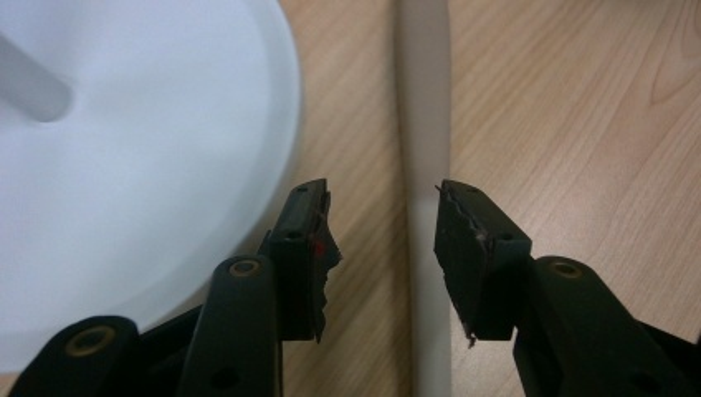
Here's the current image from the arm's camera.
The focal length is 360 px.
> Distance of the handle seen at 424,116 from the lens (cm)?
15.2 centimetres
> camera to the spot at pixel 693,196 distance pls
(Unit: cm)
15.1 centimetres
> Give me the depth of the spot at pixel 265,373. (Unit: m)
0.049 metres
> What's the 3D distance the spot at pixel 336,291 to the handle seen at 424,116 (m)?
0.081 metres
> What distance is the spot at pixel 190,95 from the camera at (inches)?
6.0 inches
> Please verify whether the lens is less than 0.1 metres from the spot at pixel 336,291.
no
